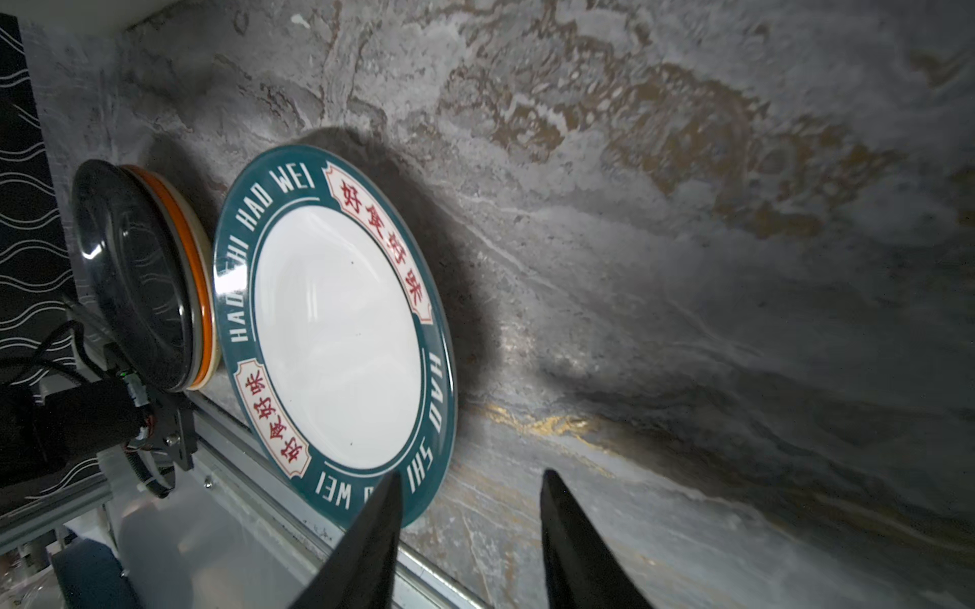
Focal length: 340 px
To be in the horizontal centre of the wrist-camera image, the orange plate seen at (x=147, y=176) would need to be nudged to the right.
Shifting the black plate seen at (x=130, y=259) onto where the orange plate seen at (x=147, y=176) is means going, along the camera's axes, 0.04 m to the right, 0.05 m up and 0.03 m back.
